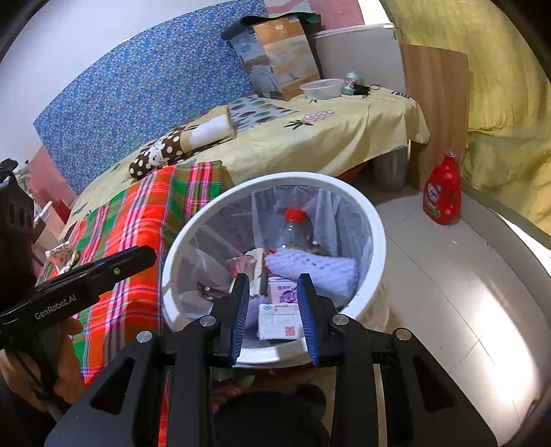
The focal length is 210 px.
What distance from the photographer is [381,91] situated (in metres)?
0.682

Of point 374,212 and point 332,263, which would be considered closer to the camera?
point 374,212

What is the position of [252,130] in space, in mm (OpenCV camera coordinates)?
(-61, -363, 725)

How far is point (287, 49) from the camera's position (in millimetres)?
830

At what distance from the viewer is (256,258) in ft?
1.053

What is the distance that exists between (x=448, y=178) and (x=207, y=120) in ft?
3.141

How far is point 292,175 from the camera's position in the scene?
282mm

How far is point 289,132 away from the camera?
61.2 centimetres

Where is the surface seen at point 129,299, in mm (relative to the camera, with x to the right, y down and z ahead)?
(-167, 84, 202)

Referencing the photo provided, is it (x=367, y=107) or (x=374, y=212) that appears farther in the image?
(x=367, y=107)

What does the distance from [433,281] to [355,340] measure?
742mm

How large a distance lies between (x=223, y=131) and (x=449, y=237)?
3.238 feet

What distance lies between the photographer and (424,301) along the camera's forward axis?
1.721 ft

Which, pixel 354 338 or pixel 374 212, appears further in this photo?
pixel 374 212

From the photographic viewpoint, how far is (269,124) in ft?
2.379

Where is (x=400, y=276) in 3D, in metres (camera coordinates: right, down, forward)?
(0.451, 0.165, 0.615)

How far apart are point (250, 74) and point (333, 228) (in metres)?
1.326

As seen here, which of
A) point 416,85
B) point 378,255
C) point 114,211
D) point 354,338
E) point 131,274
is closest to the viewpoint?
point 354,338

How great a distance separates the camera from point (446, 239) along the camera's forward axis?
631mm

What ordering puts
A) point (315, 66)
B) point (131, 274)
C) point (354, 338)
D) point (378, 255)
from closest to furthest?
1. point (354, 338)
2. point (131, 274)
3. point (378, 255)
4. point (315, 66)

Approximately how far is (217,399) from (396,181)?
990 mm

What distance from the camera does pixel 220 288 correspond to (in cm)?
29.6

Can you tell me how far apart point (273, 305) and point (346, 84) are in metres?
1.049
